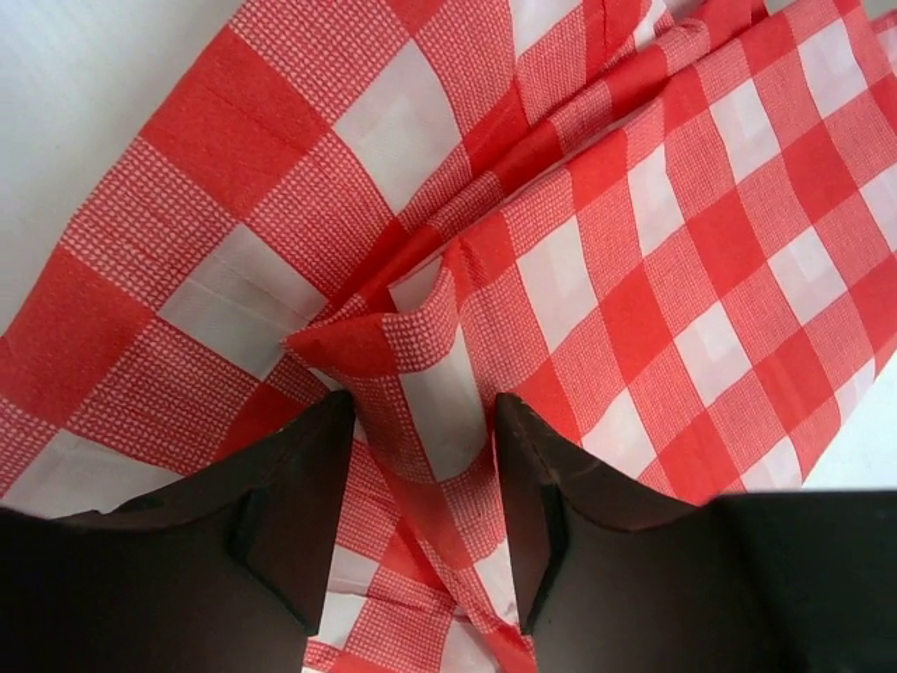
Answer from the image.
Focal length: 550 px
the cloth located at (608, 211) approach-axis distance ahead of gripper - 0.06 meters
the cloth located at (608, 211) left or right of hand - right
